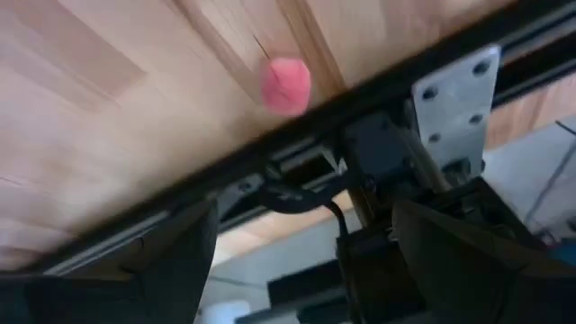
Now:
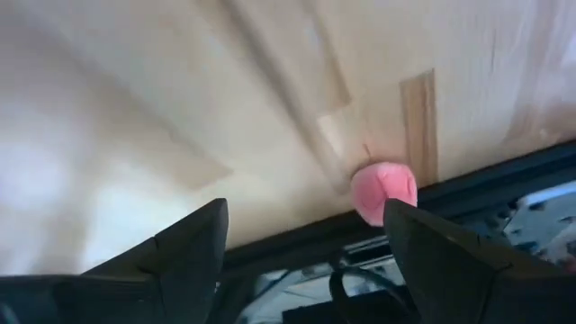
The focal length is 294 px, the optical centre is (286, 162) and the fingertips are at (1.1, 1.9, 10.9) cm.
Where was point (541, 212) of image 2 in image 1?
[434, 102]
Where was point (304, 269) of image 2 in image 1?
[239, 182]
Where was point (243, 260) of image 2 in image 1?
[189, 185]
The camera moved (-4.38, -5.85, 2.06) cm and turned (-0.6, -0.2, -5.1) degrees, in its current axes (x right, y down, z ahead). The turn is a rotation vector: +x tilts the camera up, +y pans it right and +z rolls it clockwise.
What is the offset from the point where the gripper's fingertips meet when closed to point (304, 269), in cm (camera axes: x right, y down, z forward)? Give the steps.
In image 1: (239, 182)
Lens distortion: small
Without the rotation = (239, 182) rotated by (0.6, 0.2, 5.1) degrees = (239, 175)
Disparity in y = 175 - 269 = -94 px
Pixels from centre = 175 - 162 = 13 px
Depth = (focal length * move down - pixels from centre * move ahead) / disparity = (294 * (-5.85) - 13 * 2.06) / (-94) = (-1719.9 - 26.78) / (-94) = -1746.68 / (-94) = 18.6 cm
Right of the camera = (x - centre x) * depth / focal length = (304 - 286) * 18.6 / 294 = 1.1 cm
Down from the camera = (y - centre y) * depth / focal length = (269 - 162) * 18.6 / 294 = 6.8 cm
From the fingertips = (right, down, depth) - fingertips = (1.1, 6.8, 18.6) - (1.1, 1.9, 10.9) = (0.0, 4.9, 7.7) cm
If I closed now, would that point be between the fingertips? no
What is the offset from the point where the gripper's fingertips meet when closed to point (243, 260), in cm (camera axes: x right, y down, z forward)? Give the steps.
In image 1: (189, 185)
Lens distortion: small
Without the rotation = (189, 185) rotated by (0.6, 0.2, 5.1) degrees = (189, 173)
Disparity in y = 173 - 260 = -87 px
Pixels from centre = 173 - 162 = 11 px
Depth = (focal length * move down - pixels from centre * move ahead) / disparity = (294 * (-5.85) - 11 * 2.06) / (-87) = (-1719.9 - 22.66) / (-87) = -1742.56 / (-87) = 20.0 cm
Right of the camera = (x - centre x) * depth / focal length = (243 - 286) * 20.0 / 294 = -2.9 cm
Down from the camera = (y - centre y) * depth / focal length = (260 - 162) * 20.0 / 294 = 6.7 cm
From the fingertips = (right, down, depth) - fingertips = (-2.9, 6.7, 20.0) - (1.1, 1.9, 10.9) = (-4.0, 4.8, 9.1) cm
If I closed now, would that point be between the fingertips? no
